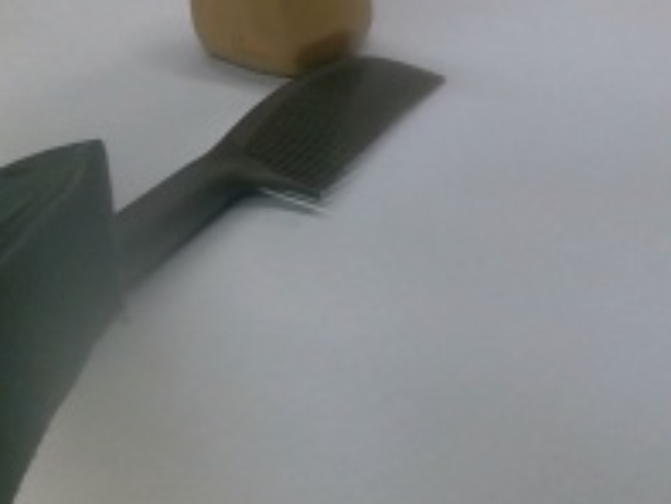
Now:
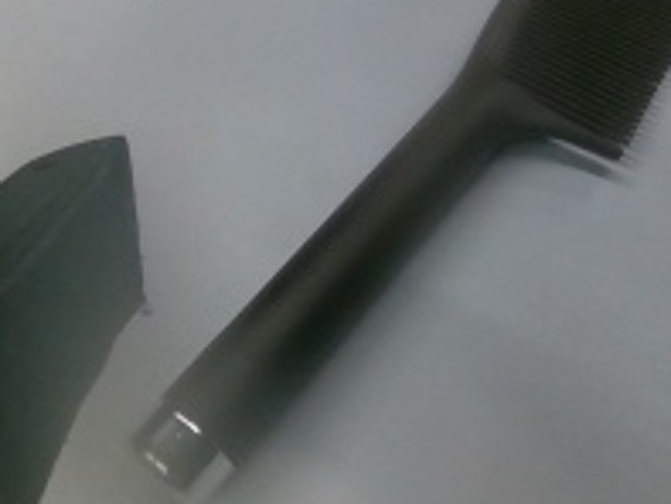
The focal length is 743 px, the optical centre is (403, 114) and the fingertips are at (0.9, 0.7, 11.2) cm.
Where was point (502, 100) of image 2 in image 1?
[239, 166]
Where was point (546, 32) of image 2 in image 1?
[278, 127]
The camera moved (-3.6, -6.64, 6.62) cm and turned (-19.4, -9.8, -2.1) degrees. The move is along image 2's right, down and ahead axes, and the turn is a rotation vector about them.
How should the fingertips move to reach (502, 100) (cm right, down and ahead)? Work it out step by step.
Match in image 1: (239, 166)
Lens distortion: small
Without the rotation = (239, 166) rotated by (19.4, 9.8, 2.1) degrees = (369, -93)
Disparity in y = -93 - 100 = -193 px
Pixels from centre = -93 - 114 = -207 px
Depth = (focal length * move down - pixels from centre * move ahead) / disparity = (743 * (-6.64) - (-207) * 6.62) / (-193) = (-4933.52 - (-1370.34)) / (-193) = -3563.18 / (-193) = 18.5 cm
Right of the camera = (x - centre x) * depth / focal length = (502 - 403) * 18.5 / 743 = 2.5 cm
Down from the camera = (y - centre y) * depth / focal length = (100 - 114) * 18.5 / 743 = -0.3 cm
From the fingertips = (right, down, depth) - fingertips = (2.5, -0.3, 18.5) - (0.9, 0.7, 11.2) = (1.6, -1.0, 7.3) cm
Between the fingers? no
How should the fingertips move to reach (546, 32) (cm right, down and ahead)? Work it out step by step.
Match in image 1: (278, 127)
Lens distortion: small
Without the rotation = (278, 127) rotated by (19.4, 9.8, 2.1) degrees = (409, -135)
Disparity in y = -135 - 32 = -167 px
Pixels from centre = -135 - 114 = -249 px
Depth = (focal length * move down - pixels from centre * move ahead) / disparity = (743 * (-6.64) - (-249) * 6.62) / (-167) = (-4933.52 - (-1648.38)) / (-167) = -3285.14 / (-167) = 19.7 cm
Right of the camera = (x - centre x) * depth / focal length = (546 - 403) * 19.7 / 743 = 3.8 cm
Down from the camera = (y - centre y) * depth / focal length = (32 - 114) * 19.7 / 743 = -2.2 cm
From the fingertips = (right, down, depth) - fingertips = (3.8, -2.2, 19.7) - (0.9, 0.7, 11.2) = (2.9, -2.9, 8.5) cm
Between the fingers? no
